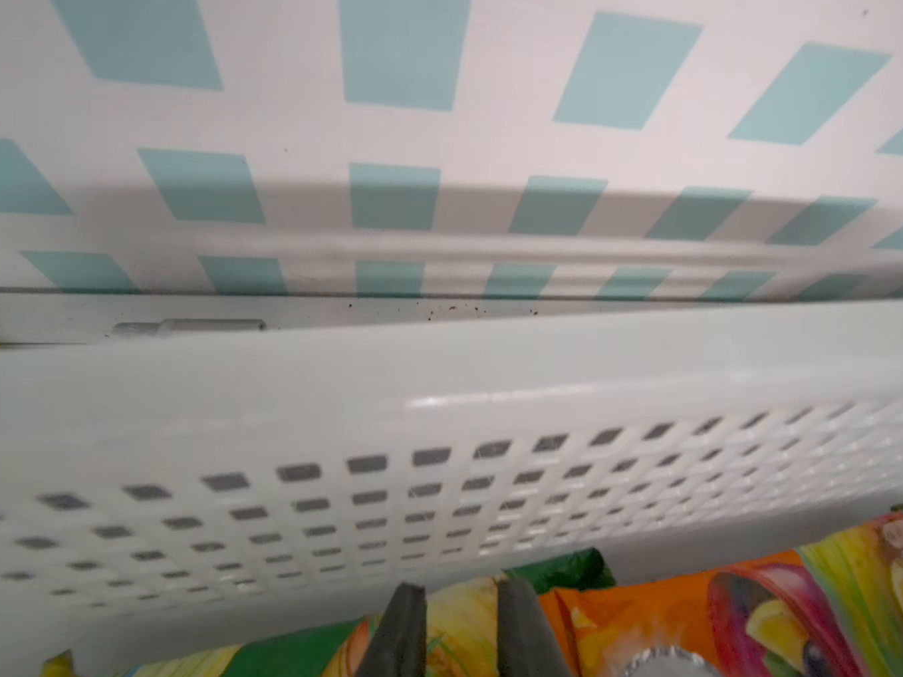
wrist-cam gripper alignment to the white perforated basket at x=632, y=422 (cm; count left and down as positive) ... -3, -4
